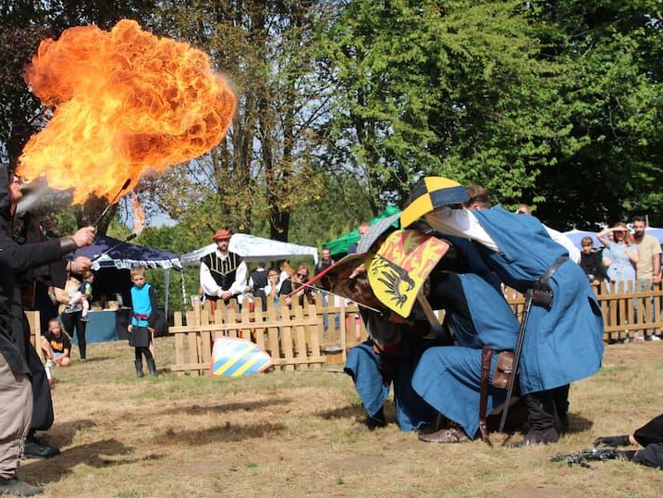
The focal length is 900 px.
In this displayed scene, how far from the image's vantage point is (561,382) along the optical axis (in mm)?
6322

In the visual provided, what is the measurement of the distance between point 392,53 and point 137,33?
57.6 feet

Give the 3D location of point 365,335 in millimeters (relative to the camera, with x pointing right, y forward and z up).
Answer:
(515, 13636, -1309)

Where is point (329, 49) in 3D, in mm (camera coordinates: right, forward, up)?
(-54, 24501, 5445)

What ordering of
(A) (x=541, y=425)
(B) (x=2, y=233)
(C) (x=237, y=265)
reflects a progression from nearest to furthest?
(B) (x=2, y=233), (A) (x=541, y=425), (C) (x=237, y=265)

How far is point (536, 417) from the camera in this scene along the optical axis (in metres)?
6.62

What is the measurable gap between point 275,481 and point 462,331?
6.38ft

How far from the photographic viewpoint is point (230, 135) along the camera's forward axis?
25.3 metres

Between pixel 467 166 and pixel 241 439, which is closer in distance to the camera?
pixel 241 439

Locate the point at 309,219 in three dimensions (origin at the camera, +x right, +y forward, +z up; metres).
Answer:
(-1.09, 43.78, 1.42)

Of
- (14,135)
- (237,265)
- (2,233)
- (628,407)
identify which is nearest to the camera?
(2,233)

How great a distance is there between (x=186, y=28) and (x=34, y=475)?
63.8ft

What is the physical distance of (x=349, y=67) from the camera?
24770 mm

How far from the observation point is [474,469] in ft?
19.6

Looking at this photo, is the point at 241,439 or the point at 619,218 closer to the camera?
the point at 241,439

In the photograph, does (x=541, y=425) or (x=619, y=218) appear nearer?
(x=541, y=425)

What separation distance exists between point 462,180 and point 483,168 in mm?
816

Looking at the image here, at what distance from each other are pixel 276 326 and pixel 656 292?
6860mm

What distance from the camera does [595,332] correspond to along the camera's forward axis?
6.52 metres

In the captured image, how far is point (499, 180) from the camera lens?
82.9 feet

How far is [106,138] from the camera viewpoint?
6573 millimetres

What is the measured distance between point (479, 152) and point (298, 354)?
13964 mm

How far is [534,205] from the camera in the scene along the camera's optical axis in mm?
27039
